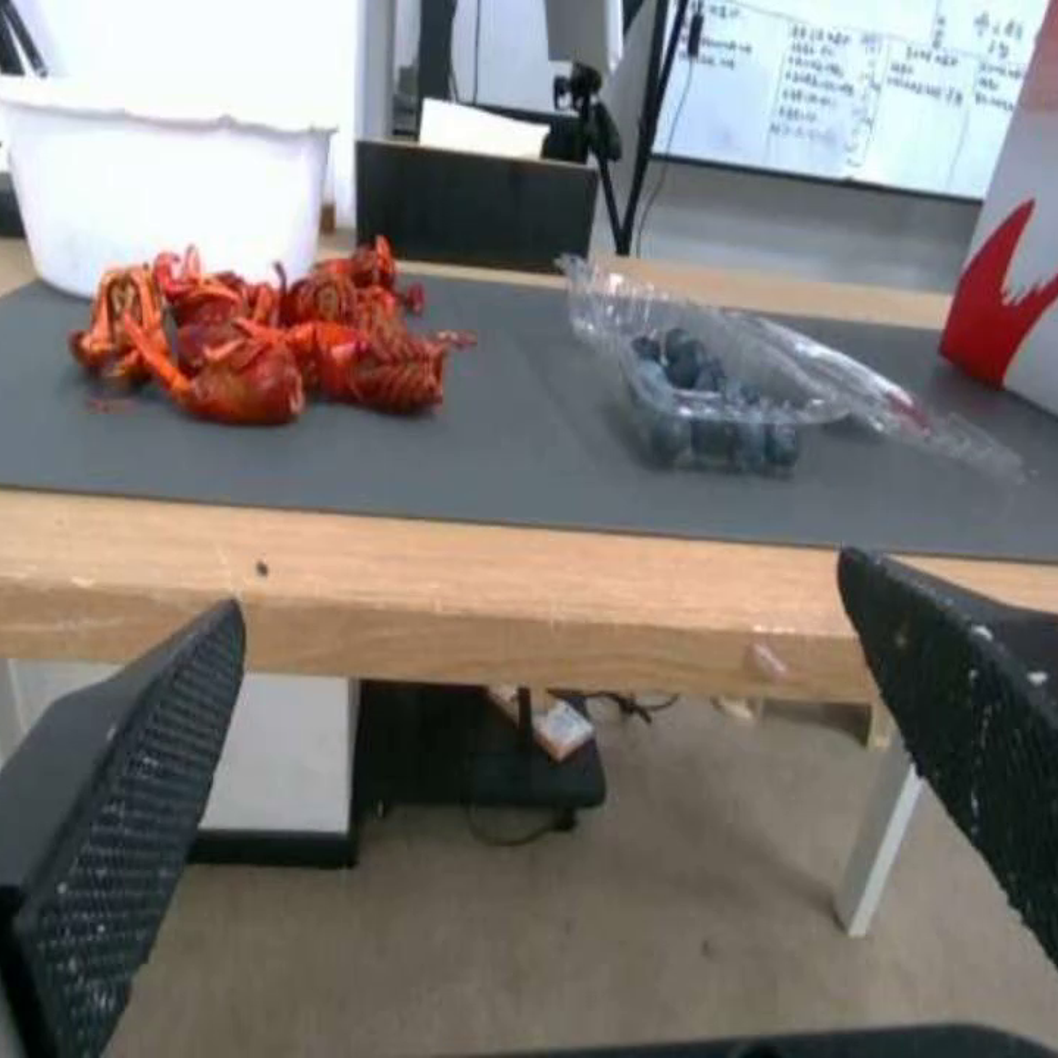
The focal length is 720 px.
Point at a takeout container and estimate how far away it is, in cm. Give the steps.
Pixel: (127, 174)
Edges: (15, 186), (322, 189)
Size in pixels = sqrt((322 - 15)**2 + (189 - 186)**2) = 307 px
Actual size ~ 18.7 cm
Depth = focal length * actual size / size in pixels = 720 * 18.7 / 307 = 43.9 cm
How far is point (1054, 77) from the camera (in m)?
0.470
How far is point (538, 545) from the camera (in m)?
0.263
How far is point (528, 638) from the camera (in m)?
0.231
